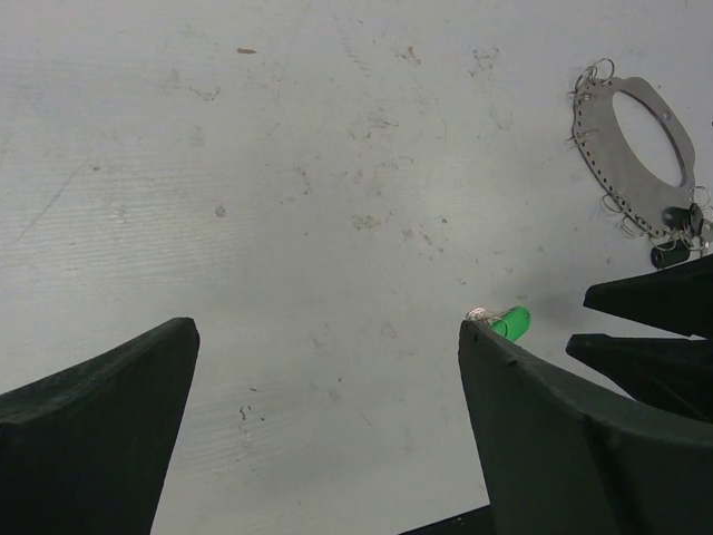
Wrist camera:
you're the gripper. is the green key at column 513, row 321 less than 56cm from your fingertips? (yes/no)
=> Yes.
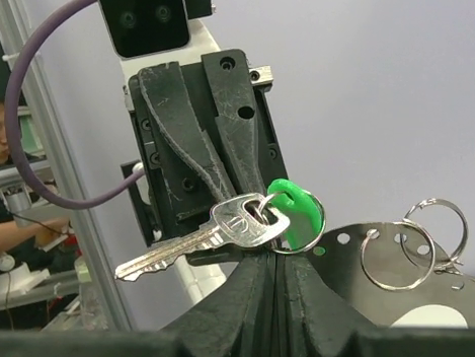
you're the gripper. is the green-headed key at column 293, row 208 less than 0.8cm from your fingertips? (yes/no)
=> No.
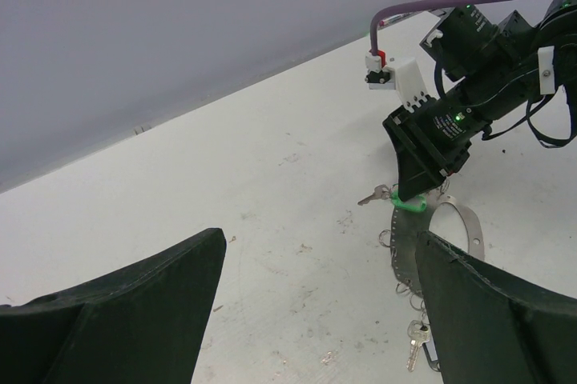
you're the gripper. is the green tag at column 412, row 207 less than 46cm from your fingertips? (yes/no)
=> Yes.
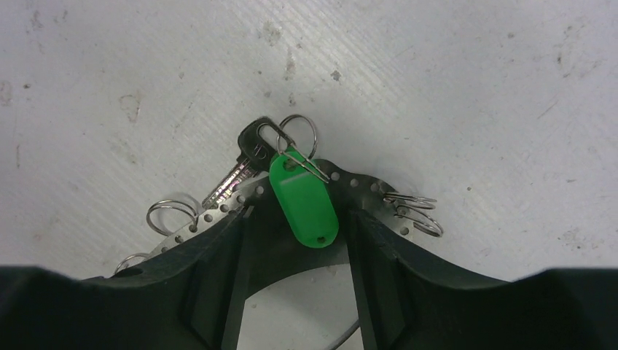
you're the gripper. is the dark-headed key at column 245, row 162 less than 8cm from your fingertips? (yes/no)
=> Yes.
